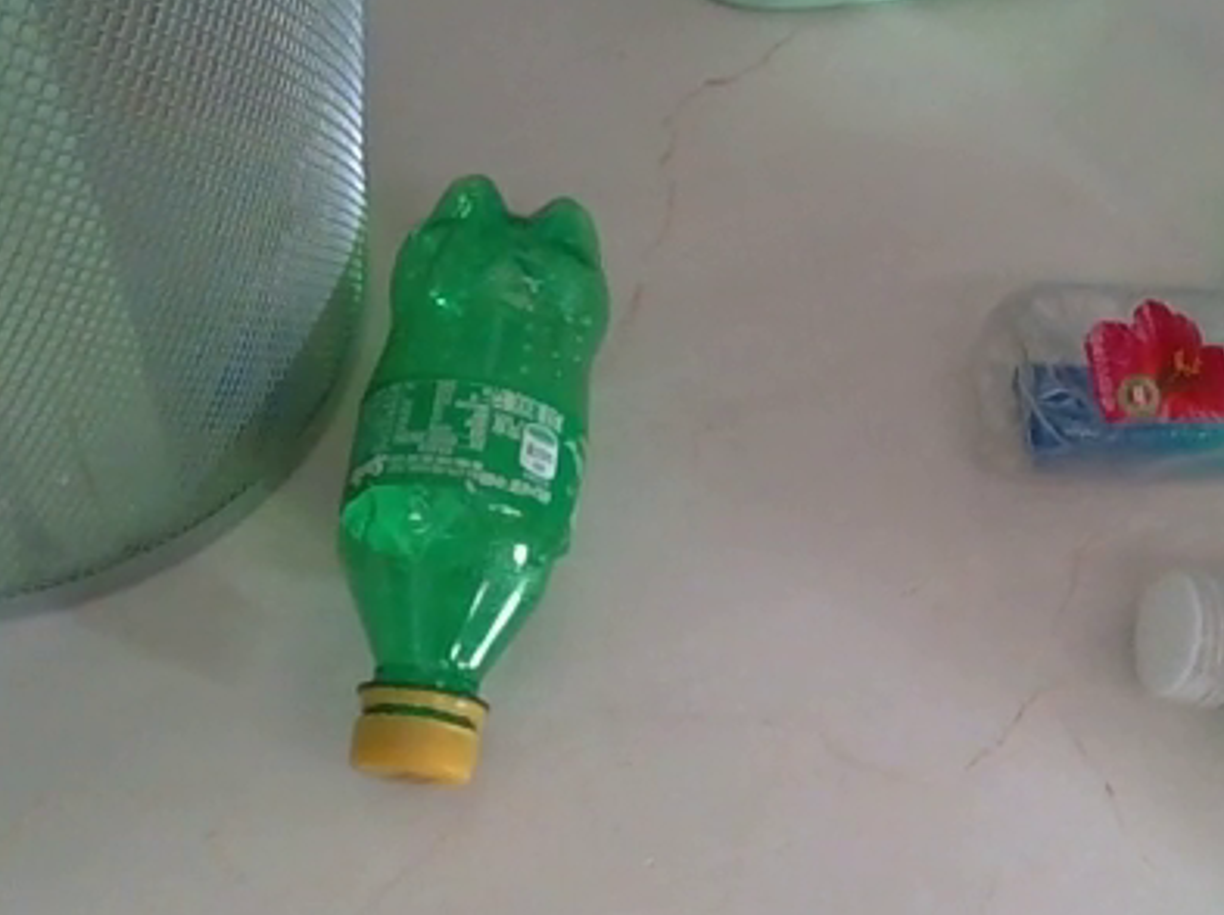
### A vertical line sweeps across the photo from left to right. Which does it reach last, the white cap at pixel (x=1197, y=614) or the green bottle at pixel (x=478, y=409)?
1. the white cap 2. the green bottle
1

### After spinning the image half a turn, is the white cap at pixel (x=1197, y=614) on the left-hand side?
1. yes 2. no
1

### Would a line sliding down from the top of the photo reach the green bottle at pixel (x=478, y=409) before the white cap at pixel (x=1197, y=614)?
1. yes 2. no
1

